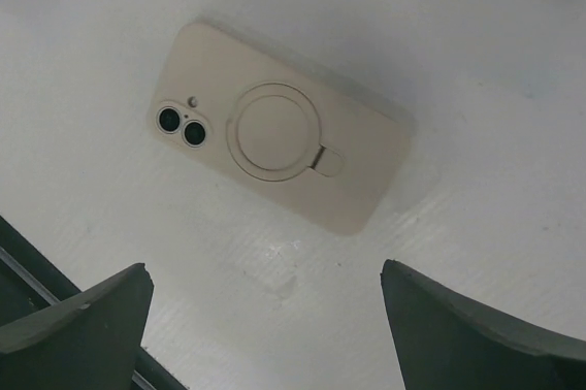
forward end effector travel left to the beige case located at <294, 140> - 0.114 m
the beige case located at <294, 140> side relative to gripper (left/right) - right
